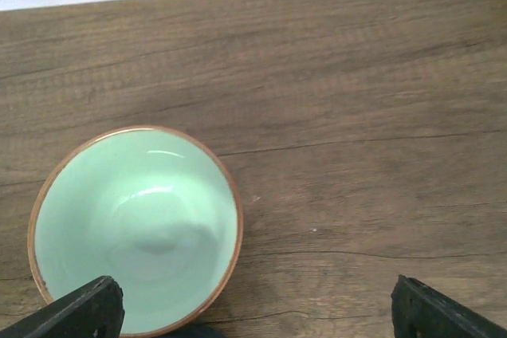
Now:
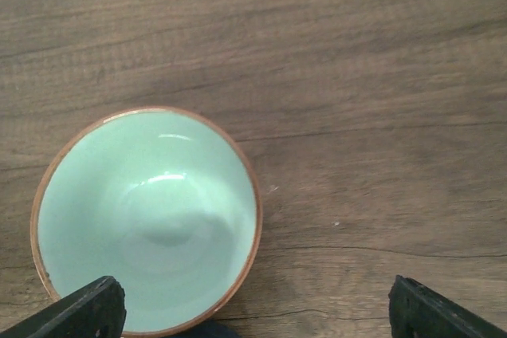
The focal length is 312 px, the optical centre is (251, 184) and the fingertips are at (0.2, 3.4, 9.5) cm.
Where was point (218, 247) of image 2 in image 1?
[203, 254]
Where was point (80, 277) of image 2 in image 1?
[75, 284]
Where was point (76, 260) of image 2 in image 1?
[70, 269]
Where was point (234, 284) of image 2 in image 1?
[218, 286]
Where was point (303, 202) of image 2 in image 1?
[283, 210]
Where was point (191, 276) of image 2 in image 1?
[179, 281]
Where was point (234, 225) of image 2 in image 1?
[218, 234]
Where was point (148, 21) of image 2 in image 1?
[136, 45]
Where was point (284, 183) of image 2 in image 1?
[266, 193]
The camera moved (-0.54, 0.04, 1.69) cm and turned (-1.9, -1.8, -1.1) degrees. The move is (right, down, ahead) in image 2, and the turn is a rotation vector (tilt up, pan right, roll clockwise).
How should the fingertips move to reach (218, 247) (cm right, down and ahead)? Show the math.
In image 1: (203, 254)
Lens distortion: small
With the camera's turn undone = (203, 254) rotated by (1.9, 1.8, 1.1) degrees = (212, 242)
Shift in x = 212 - 218 = -6 px, too small to triangulate
Estimated depth ≈ 17.3 cm
Right of the camera = (x - centre x) × depth / focal length = (218 - 251) × 17.3 / 312 = -1.8 cm
Down from the camera = (y - centre y) × depth / focal length = (247 - 184) × 17.3 / 312 = 3.5 cm
Offset = (right, down, depth) - fingertips = (-1.8, 3.5, 17.3) - (0.2, 3.4, 9.5) = (-2.0, 0.1, 7.8) cm
Between the fingers? no
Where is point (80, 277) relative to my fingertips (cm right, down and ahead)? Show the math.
In image 1: (75, 284)
Lens distortion: small
With the camera's turn undone = (75, 284) rotated by (1.9, 1.8, 1.1) degrees = (88, 268)
Shift in y = 268 - 277 = -9 px, too small to triangulate
Estimated depth ≈ 16.4 cm
Right of the camera = (x - centre x) × depth / focal length = (80 - 251) × 16.4 / 312 = -9.0 cm
Down from the camera = (y - centre y) × depth / focal length = (277 - 184) × 16.4 / 312 = 4.9 cm
Offset = (right, down, depth) - fingertips = (-9.0, 4.9, 16.4) - (0.2, 3.4, 9.5) = (-9.2, 1.5, 6.9) cm
Between the fingers? no
